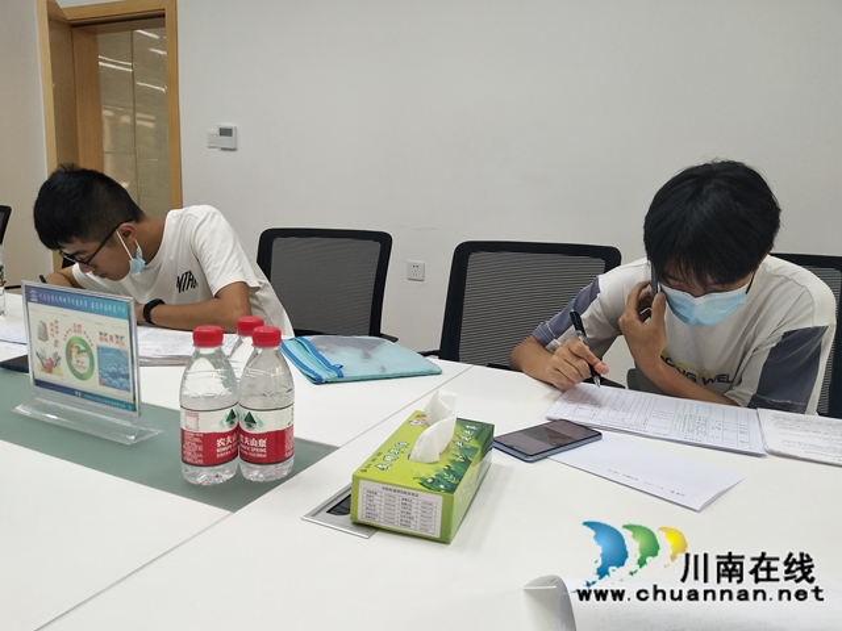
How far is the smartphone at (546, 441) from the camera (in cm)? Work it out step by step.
Edge pixels: (492, 445), (601, 434)
Actual size across the line of sight ≈ 14.7 cm
Size in pixels = √((601 - 492)² + (445 - 434)²) = 110 px
Focal length ≈ 630 px
Depth = focal length · actual size / size in pixels = 630 · 14.7 / 110 = 84.2 cm
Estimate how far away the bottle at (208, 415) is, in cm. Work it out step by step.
Edge pixels: (208, 325), (208, 485)
Actual size across the line of sight ≈ 17.8 cm
Size in pixels = 485 - 325 = 160 px
Depth = focal length · actual size / size in pixels = 630 · 17.8 / 160 = 70.1 cm
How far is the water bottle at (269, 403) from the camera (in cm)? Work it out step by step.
Edge pixels: (265, 325), (265, 482)
Actual size across the line of sight ≈ 17.7 cm
Size in pixels = 482 - 325 = 157 px
Depth = focal length · actual size / size in pixels = 630 · 17.7 / 157 = 71.0 cm
